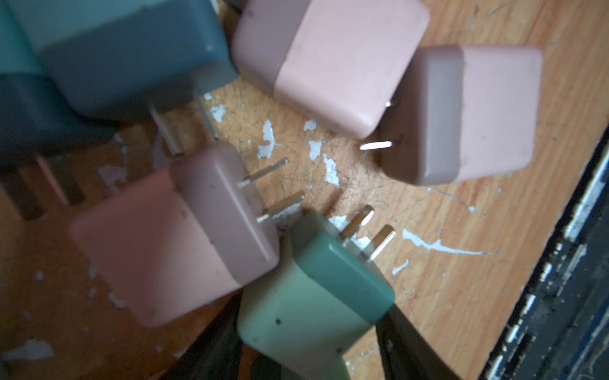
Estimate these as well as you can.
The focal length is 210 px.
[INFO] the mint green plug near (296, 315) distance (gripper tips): 2.6 cm
